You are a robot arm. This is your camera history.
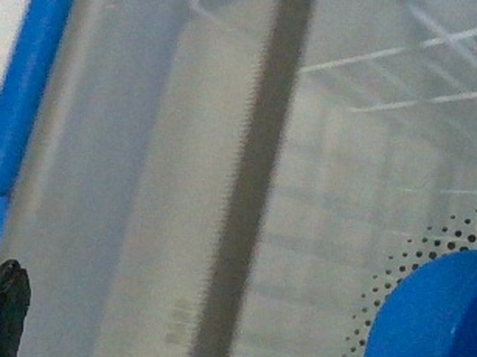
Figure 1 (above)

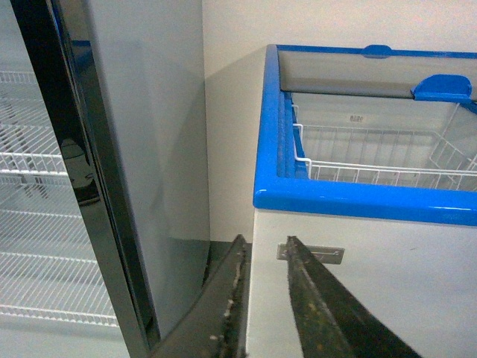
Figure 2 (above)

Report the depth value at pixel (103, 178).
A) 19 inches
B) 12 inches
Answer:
B)
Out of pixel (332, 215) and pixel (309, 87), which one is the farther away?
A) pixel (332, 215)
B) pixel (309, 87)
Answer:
B)
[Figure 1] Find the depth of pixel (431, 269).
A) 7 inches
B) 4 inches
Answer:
B)
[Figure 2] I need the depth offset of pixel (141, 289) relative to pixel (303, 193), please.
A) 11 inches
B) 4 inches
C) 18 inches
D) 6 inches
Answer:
D)
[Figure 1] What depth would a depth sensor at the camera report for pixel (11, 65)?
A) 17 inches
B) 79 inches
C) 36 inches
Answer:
A)
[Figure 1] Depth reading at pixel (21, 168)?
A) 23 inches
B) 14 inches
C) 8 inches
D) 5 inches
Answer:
B)
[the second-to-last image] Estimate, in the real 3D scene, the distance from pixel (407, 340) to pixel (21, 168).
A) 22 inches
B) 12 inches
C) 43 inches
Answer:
B)
